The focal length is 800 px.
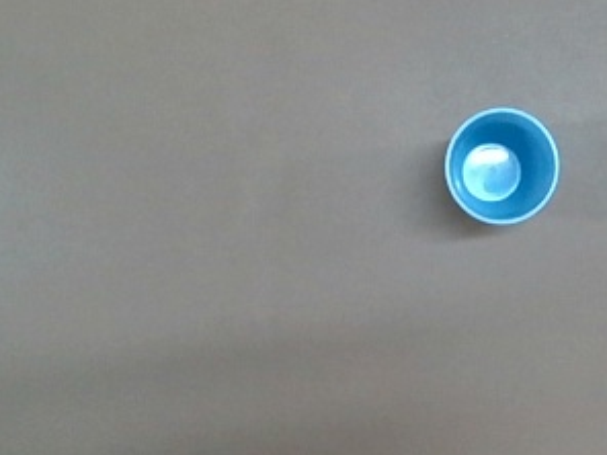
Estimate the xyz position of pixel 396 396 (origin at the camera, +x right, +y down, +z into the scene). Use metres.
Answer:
(0.078, 0.142, 0.659)

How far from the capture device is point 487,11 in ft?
2.083

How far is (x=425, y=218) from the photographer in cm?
65.0

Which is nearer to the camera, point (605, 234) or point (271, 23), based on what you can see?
point (605, 234)

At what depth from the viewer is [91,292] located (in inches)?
27.56

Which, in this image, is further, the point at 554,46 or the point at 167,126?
the point at 167,126

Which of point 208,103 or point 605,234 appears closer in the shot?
point 605,234

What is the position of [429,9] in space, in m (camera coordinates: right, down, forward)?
(0.102, -0.175, 0.643)

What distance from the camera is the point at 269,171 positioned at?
2.200 ft

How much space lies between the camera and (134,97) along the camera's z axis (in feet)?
2.253

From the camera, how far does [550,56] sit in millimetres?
627

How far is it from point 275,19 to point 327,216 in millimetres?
162

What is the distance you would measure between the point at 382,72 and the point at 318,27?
0.203 ft

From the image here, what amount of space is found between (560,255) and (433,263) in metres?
0.105

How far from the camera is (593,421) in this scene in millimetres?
630

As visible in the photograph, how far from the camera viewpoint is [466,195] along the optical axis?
61.1 centimetres

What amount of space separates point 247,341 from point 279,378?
4.1cm

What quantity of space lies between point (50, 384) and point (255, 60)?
1.058ft

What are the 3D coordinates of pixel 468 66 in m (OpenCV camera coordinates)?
(0.133, -0.130, 0.639)

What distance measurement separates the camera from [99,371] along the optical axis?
2.301 feet
